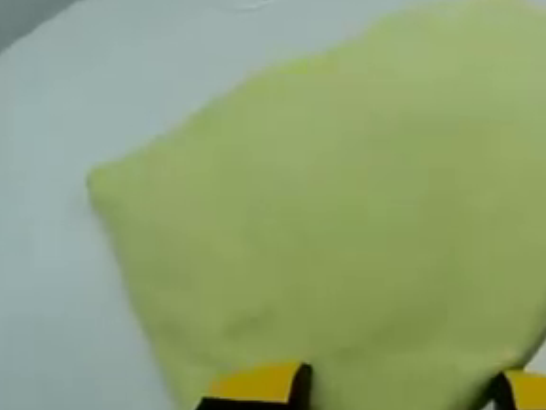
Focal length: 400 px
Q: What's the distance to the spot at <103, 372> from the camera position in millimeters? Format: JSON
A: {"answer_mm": 153}
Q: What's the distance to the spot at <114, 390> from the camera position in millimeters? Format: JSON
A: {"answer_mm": 147}
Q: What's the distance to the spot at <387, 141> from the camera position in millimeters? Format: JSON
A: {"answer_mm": 181}
